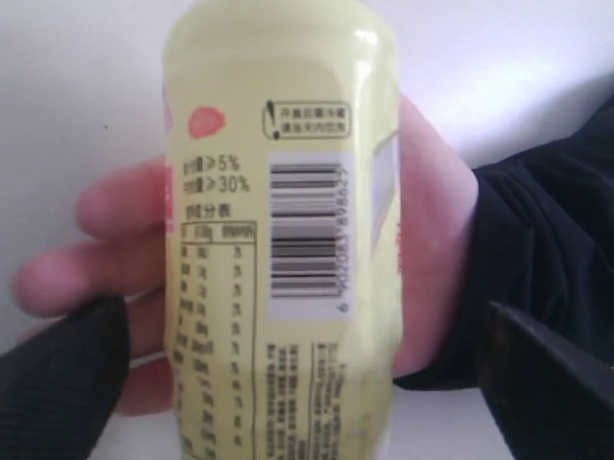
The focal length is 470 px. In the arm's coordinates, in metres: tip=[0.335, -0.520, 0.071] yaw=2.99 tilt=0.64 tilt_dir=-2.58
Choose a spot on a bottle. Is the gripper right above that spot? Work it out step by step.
Bottle: pixel (284, 326)
Where the gripper would land: (311, 334)
Gap right in the image ≈ -0.020 m
Gap up in the image ≈ 0.008 m
Image right, in the arm's axes = (cos(yaw), sin(yaw)) = (cos(2.99), sin(2.99)) = (-0.989, 0.151)
Image up, in the arm's axes = (-sin(yaw), cos(yaw)) = (-0.151, -0.989)
Move = gap right × image right + gap up × image up = -0.020 × (-0.989, 0.151) + 0.008 × (-0.151, -0.989) = (0.019, -0.011) m
Target = tip + move = (0.335, -0.520) + (0.019, -0.011) = (0.354, -0.531) m
Distance to move = √(0.019² + (-0.011)²) = 0.022 m
Lined up (within 0.02 m)? 0.022 ≥ 0.02, so no
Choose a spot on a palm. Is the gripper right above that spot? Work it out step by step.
Palm: pixel (120, 210)
Where the gripper would land: (311, 334)
Gap right in the image ≈ -0.043 m
Gap up in the image ≈ 0.031 m
Image right, in the arm's axes = (cos(yaw), sin(yaw)) = (cos(2.99), sin(2.99)) = (-0.989, 0.151)
Image up, in the arm's axes = (-sin(yaw), cos(yaw)) = (-0.151, -0.989)
Move = gap right × image right + gap up × image up = -0.043 × (-0.989, 0.151) + 0.031 × (-0.151, -0.989) = (0.038, -0.037) m
Target = tip + move = (0.335, -0.520) + (0.038, -0.037) = (0.373, -0.557) m
Distance to move = √(0.038² + (-0.037)²) = 0.053 m
Lined up (within 0.02 m)? 0.053 ≥ 0.02, so no
